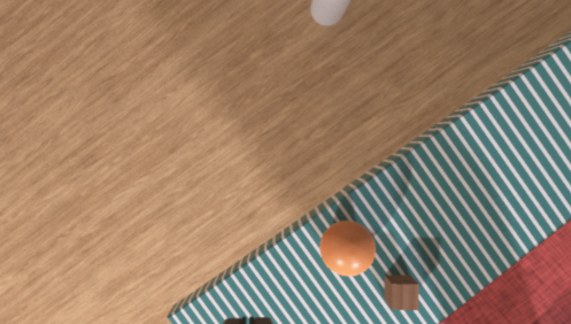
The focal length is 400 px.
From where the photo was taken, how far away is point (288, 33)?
1.074m

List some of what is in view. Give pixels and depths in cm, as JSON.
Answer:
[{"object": "cube", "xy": [401, 292], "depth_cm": 32.2}, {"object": "ball", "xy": [347, 248], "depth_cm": 29.8}]

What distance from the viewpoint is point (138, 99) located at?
107.5 cm

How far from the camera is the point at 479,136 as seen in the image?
13.27 inches

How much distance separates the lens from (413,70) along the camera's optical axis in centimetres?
108.6

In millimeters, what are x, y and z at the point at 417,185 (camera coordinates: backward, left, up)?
(-339, -106, -20)

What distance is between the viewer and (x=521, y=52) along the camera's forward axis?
3.574 ft

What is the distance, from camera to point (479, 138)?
0.337m

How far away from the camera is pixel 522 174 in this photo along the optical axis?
34.0cm

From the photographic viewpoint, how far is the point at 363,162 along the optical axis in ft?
3.601
